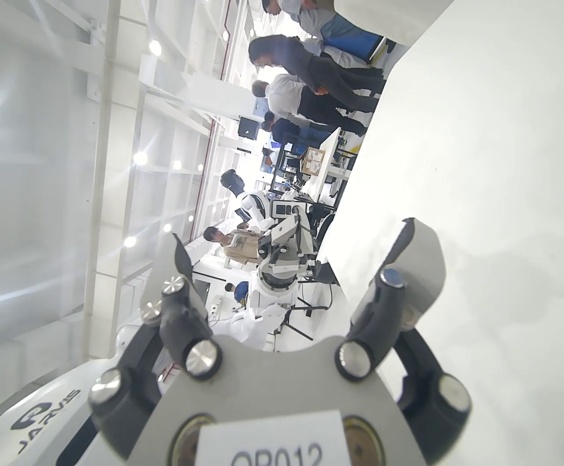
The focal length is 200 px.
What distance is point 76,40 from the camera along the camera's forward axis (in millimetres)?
2357

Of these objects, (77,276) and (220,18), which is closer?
(77,276)

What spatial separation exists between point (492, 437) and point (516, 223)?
0.16 meters

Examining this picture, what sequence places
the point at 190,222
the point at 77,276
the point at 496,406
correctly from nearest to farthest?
1. the point at 496,406
2. the point at 77,276
3. the point at 190,222

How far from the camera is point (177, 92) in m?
3.22

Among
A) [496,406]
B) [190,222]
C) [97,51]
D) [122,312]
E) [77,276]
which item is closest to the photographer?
[496,406]

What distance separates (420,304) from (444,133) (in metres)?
0.30

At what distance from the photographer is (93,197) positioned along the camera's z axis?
290.9cm

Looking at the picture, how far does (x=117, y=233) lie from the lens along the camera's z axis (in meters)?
3.14

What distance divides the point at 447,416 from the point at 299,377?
1.96 inches

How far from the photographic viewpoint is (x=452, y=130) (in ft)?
0.86

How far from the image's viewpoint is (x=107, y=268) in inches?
126.70

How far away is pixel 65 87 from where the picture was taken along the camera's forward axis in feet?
7.81

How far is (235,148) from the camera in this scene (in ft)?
16.14

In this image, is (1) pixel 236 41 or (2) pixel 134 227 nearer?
(2) pixel 134 227

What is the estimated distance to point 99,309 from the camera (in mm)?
3301

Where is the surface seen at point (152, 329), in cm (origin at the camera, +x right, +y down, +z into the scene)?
(-5.7, 4.4, 7.8)

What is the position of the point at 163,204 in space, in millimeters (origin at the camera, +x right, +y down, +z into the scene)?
(-2837, -300, 4145)

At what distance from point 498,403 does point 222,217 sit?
5925 millimetres

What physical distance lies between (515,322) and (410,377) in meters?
0.14

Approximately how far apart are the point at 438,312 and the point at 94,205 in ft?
13.88

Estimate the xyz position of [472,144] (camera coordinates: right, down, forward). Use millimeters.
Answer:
(203, -85, 228)

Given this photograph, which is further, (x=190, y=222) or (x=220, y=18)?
(x=190, y=222)
